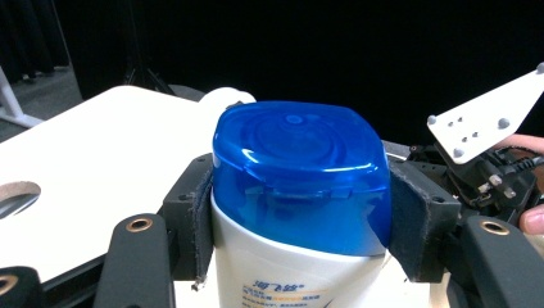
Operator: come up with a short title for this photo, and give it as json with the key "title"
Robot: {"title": "blue-capped container in a gripper"}
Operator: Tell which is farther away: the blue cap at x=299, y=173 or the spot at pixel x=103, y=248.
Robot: The spot at pixel x=103, y=248.
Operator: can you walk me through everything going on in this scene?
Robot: a white container with a shiny blue lid is held between the black jaws of a gripper, with some printed chinese text on its front. behind it is a white surface with a round hole on the left, against a mostly black background. on the right there's a white plate with small holes and part of someone's hand.
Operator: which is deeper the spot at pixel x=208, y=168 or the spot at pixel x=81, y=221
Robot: The spot at pixel x=81, y=221.
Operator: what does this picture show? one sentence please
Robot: it shows a close-up of black gripper jaws around a white container with a blue lid, in front of a white surface.
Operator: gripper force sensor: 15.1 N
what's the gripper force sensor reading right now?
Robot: the gripper force sensor reads 15.1 N.
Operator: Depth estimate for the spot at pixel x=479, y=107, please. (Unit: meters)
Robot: Roughly 0.206m.
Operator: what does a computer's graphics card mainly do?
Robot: it mainly does the work of rendering images and video for the display.
